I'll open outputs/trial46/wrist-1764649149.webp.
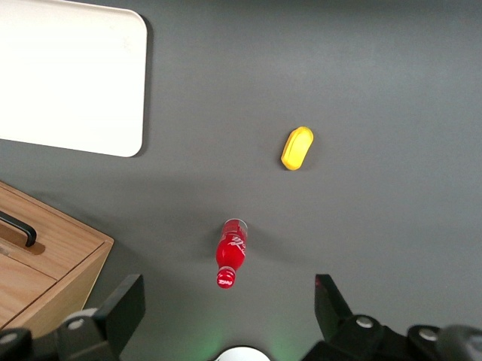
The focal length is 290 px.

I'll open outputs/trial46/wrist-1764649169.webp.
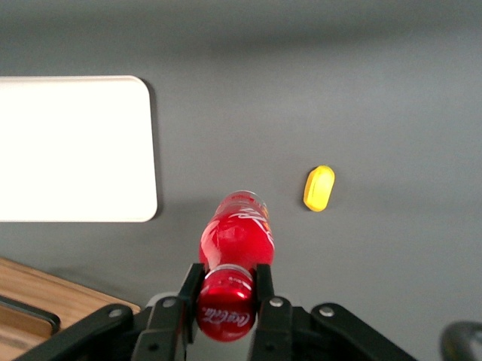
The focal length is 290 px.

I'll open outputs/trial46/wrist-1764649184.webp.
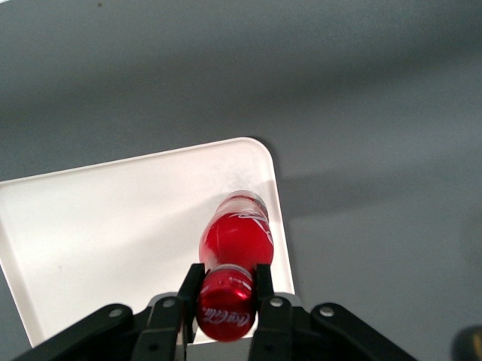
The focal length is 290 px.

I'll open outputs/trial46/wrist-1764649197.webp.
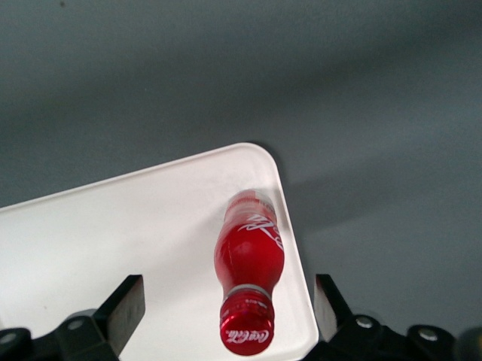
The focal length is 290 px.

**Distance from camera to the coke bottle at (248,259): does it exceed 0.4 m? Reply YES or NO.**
NO.

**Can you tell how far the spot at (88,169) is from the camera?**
0.304 m.

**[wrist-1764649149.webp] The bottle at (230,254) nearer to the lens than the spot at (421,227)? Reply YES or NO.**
YES.

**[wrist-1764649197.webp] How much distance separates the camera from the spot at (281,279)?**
0.328 m.

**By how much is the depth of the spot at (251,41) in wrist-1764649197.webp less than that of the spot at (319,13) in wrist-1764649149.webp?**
0.224 m.

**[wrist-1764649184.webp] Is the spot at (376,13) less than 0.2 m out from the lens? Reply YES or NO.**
NO.

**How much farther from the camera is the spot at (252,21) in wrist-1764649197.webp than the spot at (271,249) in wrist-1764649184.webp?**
0.083 m.

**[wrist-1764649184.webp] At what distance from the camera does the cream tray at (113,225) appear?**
0.369 m.

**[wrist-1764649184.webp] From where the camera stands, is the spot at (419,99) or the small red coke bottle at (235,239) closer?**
The small red coke bottle at (235,239).

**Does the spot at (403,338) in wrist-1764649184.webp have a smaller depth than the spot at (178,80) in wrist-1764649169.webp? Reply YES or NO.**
YES.

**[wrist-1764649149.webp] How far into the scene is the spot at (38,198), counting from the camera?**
0.615 m.

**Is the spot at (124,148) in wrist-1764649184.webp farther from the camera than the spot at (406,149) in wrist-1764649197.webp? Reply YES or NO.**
YES.

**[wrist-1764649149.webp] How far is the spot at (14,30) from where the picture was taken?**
0.526 m.

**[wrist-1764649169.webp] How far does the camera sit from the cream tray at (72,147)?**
0.531 m.

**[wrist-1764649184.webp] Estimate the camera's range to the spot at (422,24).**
0.315 m.

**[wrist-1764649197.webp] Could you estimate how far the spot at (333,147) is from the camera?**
0.301 m.

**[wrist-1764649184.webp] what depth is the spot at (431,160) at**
0.345 m.

